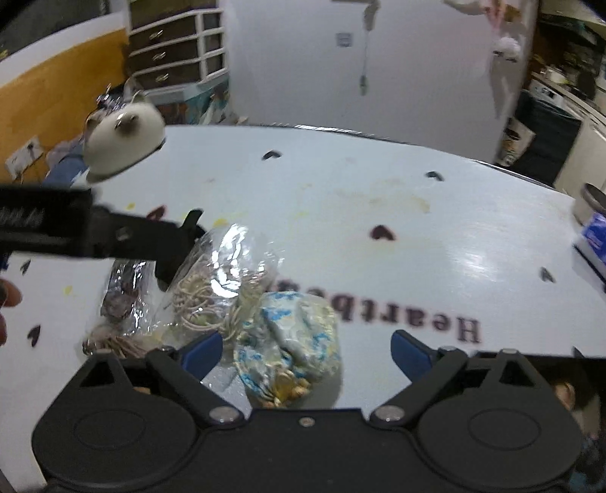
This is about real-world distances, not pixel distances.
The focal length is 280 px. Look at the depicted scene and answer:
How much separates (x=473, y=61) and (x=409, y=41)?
237mm

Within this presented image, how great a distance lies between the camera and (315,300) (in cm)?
21.0

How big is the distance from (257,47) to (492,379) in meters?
1.191

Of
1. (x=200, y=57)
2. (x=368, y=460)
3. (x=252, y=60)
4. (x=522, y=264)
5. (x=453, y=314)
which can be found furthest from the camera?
(x=252, y=60)

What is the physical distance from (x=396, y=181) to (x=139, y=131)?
44.8 centimetres

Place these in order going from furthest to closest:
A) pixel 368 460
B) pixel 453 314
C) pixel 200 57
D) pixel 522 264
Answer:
pixel 200 57, pixel 522 264, pixel 453 314, pixel 368 460

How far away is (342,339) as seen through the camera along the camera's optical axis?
0.753 feet

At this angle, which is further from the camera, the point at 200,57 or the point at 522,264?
the point at 200,57

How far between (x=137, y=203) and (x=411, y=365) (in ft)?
1.319

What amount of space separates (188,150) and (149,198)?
0.141m

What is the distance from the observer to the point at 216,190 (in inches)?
14.34

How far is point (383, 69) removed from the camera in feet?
2.666

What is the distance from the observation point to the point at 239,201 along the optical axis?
0.347m

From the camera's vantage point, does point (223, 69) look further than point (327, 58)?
Yes

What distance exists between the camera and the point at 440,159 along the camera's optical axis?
0.424 metres

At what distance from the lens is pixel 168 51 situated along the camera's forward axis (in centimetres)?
69.0

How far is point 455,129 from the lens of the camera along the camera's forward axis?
89.4 cm

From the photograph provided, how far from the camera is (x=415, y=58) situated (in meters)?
0.745

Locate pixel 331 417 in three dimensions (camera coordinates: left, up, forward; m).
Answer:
(-0.006, -0.037, 0.060)

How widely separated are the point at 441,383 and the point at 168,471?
0.244 ft

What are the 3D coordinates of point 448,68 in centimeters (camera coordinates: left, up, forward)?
(-49.5, 68.6, 72.6)

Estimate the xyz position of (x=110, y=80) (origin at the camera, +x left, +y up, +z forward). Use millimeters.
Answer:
(901, 826, 838)

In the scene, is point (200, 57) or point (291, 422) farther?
point (200, 57)
